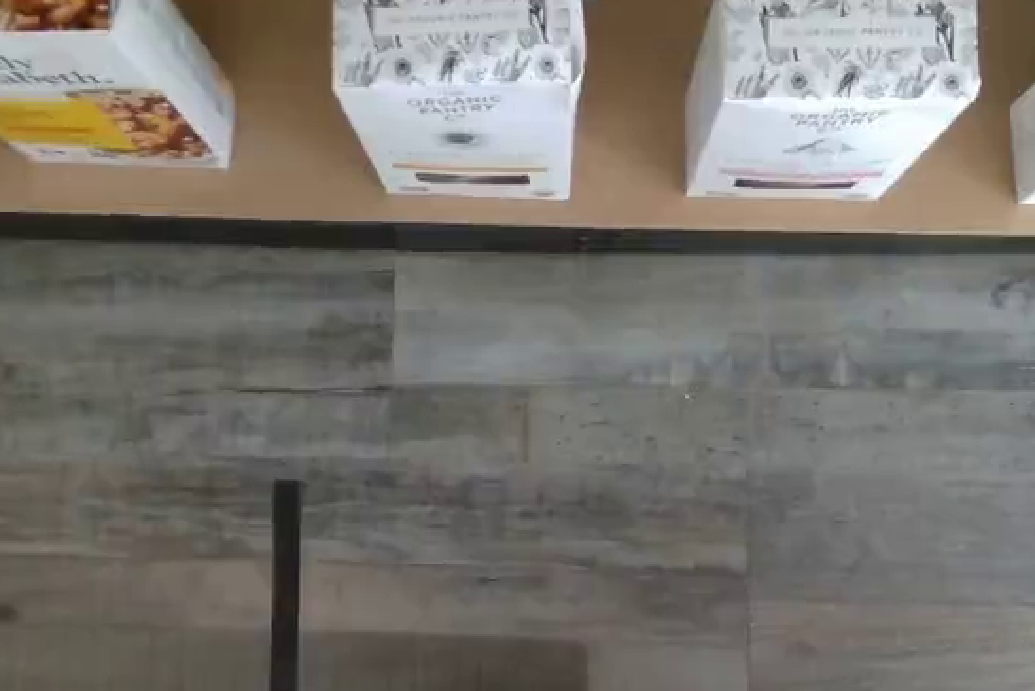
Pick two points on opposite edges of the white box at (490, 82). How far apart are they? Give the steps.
Physical size ~ 12.2 cm
Opposite edges: (333, 82), (581, 82)
Apparent size = 581 - 333 = 248 px
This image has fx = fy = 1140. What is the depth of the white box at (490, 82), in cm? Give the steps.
Depth = focal length * physical size / apparent size = 1140 * 12.2 / 248 = 56.1 cm
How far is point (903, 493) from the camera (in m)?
0.766
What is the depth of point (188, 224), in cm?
77.7
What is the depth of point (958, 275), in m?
0.784
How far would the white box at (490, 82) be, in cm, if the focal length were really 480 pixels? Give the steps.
Depth = focal length * physical size / apparent size = 480 * 12.2 / 248 = 23.6 cm
